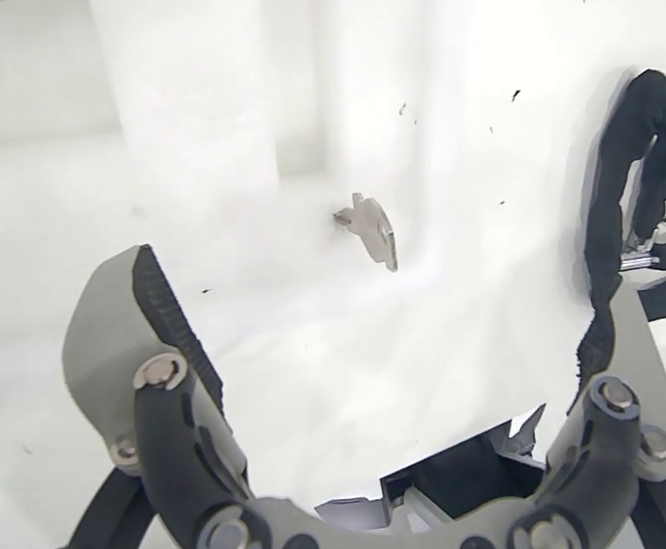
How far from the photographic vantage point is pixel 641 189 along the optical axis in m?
0.26

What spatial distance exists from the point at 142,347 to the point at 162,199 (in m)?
0.09

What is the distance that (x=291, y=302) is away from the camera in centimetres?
22.6

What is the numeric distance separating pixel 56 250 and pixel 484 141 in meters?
0.20

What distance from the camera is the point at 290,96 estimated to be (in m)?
0.17

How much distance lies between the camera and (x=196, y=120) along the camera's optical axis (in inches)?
6.45

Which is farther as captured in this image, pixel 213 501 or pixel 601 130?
pixel 601 130

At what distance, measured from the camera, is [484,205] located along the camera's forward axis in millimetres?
234

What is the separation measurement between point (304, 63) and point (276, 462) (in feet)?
0.81

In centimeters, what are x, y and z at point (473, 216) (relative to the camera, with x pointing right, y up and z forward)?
(8.1, 3.4, 23.5)

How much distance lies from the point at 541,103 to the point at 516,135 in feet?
0.07

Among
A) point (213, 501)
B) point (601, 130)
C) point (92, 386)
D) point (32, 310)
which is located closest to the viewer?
point (213, 501)

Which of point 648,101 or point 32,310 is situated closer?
point 32,310

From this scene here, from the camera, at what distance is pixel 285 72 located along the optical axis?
0.17 metres

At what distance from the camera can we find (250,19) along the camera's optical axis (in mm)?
152

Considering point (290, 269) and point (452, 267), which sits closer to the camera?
point (290, 269)

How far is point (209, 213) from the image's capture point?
185mm

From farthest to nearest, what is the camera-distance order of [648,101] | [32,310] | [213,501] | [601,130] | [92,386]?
[601,130], [648,101], [32,310], [92,386], [213,501]

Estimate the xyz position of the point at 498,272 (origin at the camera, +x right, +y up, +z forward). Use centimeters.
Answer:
(10.9, 0.1, 26.6)

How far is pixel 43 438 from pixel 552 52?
324 millimetres

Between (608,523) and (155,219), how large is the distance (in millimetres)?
176

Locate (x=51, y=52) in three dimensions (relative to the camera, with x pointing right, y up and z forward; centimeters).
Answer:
(-9.2, 7.2, 14.1)

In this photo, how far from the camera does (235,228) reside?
0.631 feet
